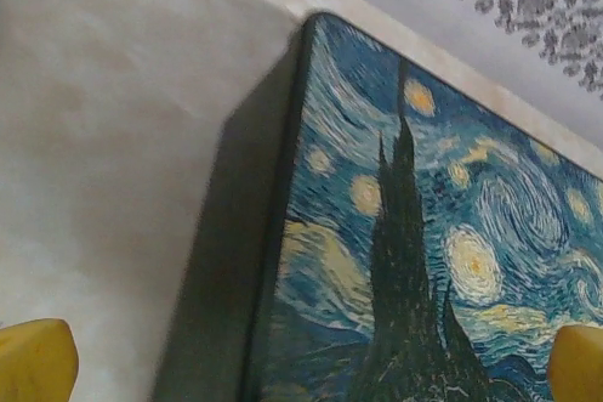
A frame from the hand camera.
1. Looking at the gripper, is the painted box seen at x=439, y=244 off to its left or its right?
right
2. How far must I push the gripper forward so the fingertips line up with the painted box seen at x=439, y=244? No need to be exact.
3 in
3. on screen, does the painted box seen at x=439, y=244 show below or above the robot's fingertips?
above
